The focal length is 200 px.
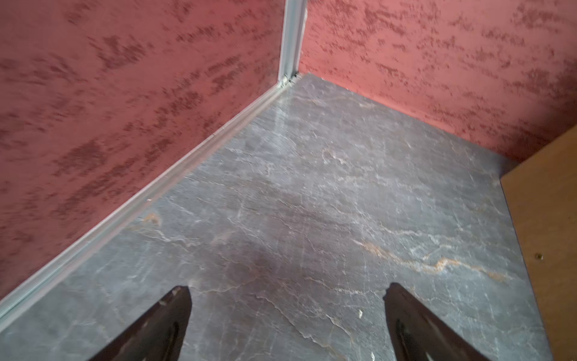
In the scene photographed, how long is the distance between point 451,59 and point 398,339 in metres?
0.44

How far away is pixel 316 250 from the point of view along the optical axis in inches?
8.52

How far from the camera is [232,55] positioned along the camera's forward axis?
1.066ft

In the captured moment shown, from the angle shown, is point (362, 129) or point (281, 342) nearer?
point (281, 342)

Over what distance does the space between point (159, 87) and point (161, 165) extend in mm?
101

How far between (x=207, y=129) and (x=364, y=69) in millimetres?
335

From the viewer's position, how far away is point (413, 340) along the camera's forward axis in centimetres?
7.6

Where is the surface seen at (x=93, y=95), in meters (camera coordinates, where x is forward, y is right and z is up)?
(0.188, -0.179, 0.072)

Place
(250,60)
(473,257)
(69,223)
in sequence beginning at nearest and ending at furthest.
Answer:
(69,223)
(473,257)
(250,60)

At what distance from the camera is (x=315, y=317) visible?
18.0 cm

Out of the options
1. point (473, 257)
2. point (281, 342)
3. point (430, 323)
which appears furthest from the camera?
point (473, 257)

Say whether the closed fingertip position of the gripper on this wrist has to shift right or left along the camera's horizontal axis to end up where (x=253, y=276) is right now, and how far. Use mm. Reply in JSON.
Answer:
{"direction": "left", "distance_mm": 32}

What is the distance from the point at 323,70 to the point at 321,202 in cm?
33.6

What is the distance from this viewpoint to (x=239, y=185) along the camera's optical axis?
9.96 inches

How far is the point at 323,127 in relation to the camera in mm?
345

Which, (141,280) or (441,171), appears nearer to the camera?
(141,280)

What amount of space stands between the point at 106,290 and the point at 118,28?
217mm

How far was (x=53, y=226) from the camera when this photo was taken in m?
0.20

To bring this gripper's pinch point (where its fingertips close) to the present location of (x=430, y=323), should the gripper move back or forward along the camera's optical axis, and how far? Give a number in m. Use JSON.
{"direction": "back", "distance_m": 0.027}

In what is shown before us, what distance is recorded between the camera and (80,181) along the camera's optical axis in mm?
207

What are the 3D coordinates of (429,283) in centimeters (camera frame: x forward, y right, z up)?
(21.1, 14.9, -10.2)

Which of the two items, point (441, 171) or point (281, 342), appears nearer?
point (281, 342)

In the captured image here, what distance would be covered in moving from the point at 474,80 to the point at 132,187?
22.04 inches

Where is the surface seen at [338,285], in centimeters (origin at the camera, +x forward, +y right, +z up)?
(19.8, 5.1, -9.8)

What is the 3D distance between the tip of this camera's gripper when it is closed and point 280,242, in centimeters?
12.2

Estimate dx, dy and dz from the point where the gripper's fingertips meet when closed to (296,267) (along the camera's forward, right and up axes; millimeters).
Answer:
(108, 10, -33)

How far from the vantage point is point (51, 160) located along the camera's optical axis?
0.18 m
